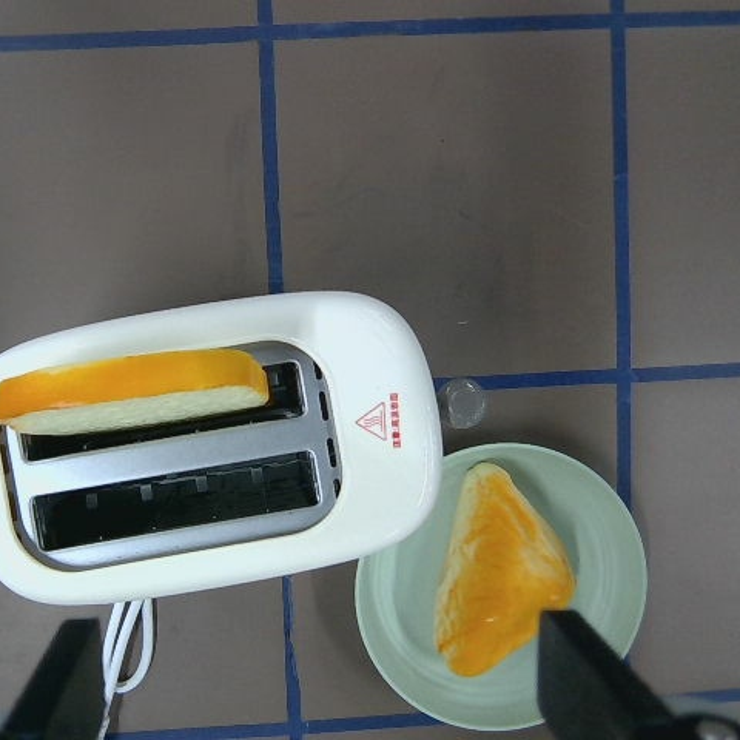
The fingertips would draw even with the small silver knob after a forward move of 194 mm.
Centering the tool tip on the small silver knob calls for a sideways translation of 88 mm right.
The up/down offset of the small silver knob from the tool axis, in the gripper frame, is 24 mm up.
